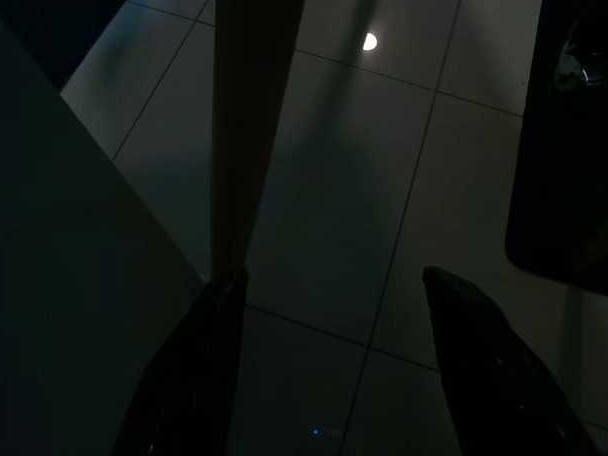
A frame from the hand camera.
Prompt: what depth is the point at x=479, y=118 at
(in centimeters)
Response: 83.5

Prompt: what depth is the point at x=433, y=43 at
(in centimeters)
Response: 89.0

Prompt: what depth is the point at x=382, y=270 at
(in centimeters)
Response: 70.9

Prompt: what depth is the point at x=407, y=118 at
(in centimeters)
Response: 82.5

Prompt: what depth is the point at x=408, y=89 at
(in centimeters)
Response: 84.7

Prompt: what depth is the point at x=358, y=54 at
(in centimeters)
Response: 86.8

